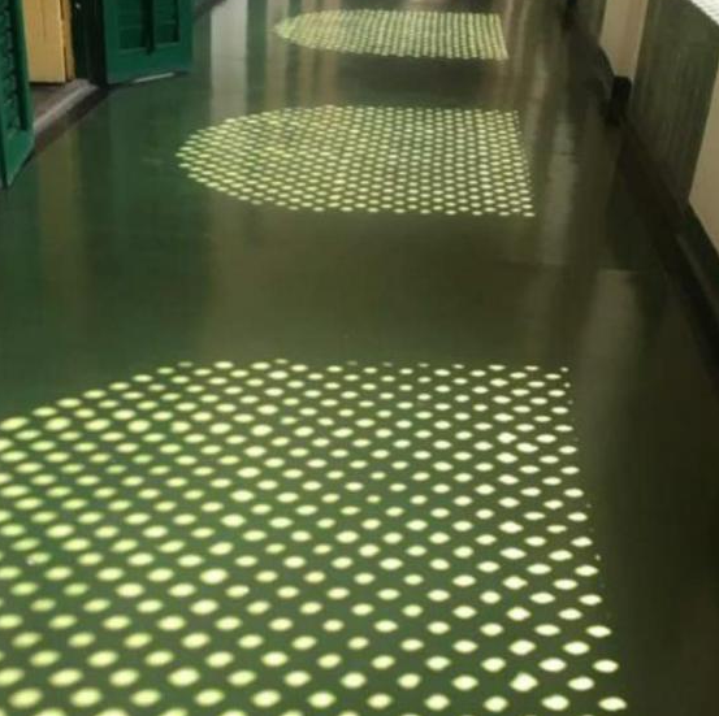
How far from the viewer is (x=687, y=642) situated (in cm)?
212

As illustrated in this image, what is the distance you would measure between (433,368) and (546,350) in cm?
41

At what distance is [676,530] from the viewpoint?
244 centimetres

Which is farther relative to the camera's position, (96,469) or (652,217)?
(652,217)

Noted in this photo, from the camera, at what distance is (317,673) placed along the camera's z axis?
1.98m

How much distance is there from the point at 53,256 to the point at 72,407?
1.06 meters

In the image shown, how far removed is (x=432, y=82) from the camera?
6252 mm

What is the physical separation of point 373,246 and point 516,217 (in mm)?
730

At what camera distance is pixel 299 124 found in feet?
17.4

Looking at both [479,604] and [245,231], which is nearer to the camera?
[479,604]

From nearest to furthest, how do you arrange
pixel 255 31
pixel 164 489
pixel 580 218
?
pixel 164 489 → pixel 580 218 → pixel 255 31

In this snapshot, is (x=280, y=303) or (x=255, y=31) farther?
(x=255, y=31)

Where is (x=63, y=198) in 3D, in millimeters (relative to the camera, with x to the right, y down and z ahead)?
(-1257, -679, 4183)

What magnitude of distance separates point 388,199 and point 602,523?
226cm

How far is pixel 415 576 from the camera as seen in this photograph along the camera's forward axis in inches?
88.3

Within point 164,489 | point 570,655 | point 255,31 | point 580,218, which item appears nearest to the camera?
point 570,655

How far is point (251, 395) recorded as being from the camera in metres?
2.88

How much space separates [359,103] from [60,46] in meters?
1.72

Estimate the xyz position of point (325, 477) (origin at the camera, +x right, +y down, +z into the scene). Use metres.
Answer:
(-0.09, 0.31, 2.55)

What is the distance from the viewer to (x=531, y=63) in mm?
6868

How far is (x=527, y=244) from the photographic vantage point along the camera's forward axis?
158 inches

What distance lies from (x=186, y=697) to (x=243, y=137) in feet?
11.9

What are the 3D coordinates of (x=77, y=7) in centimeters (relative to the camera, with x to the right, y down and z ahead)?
(-157, -195, 549)
